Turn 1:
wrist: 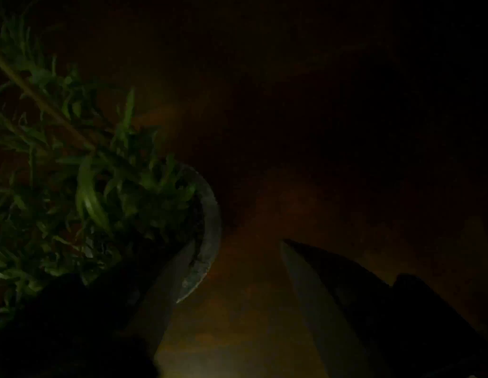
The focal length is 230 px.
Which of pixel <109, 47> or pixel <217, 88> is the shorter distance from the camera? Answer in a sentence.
Between pixel <217, 88> and pixel <109, 47>, the nearer to the camera turns out to be pixel <109, 47>.

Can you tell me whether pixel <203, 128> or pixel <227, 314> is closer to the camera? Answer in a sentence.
Looking at pixel <203, 128> and pixel <227, 314>, the camera sits closer to pixel <227, 314>.

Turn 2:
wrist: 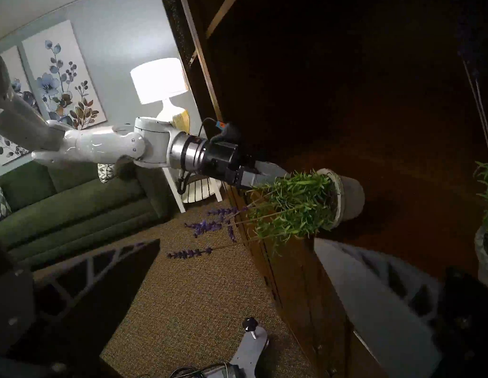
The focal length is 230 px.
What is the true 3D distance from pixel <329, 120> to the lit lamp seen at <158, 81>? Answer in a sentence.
In the real scene, pixel <329, 120> and the lit lamp seen at <158, 81> are separated by 161.9 centimetres, point to point.

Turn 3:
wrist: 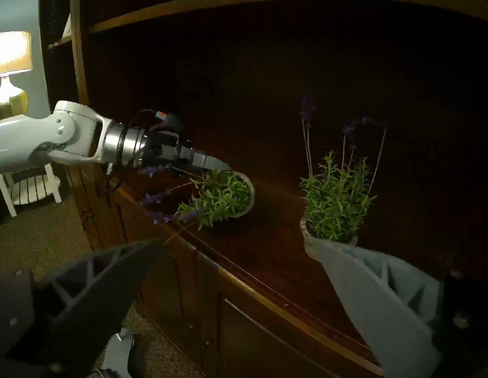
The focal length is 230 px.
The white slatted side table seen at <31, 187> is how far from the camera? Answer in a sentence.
The picture puts the white slatted side table seen at <31, 187> at a depth of 171.9 centimetres.

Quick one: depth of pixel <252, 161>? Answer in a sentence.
The estimated depth of pixel <252, 161> from the camera is 66.3 centimetres.

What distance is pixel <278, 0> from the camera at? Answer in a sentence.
The estimated depth of pixel <278, 0> from the camera is 20.1 centimetres.

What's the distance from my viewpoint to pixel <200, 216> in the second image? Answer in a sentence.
Seen from the camera, pixel <200, 216> in the second image lies at a depth of 209.2 centimetres.

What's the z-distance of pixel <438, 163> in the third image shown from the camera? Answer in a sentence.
The depth of pixel <438, 163> in the third image shown is 38.4 centimetres.

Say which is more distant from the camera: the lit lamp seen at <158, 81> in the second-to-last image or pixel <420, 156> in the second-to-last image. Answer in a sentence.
For the lit lamp seen at <158, 81> in the second-to-last image versus pixel <420, 156> in the second-to-last image, the deeper object is the lit lamp seen at <158, 81> in the second-to-last image.

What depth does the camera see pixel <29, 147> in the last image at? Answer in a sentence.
Relative to the camera, pixel <29, 147> in the last image sits at a depth of 30.8 centimetres.

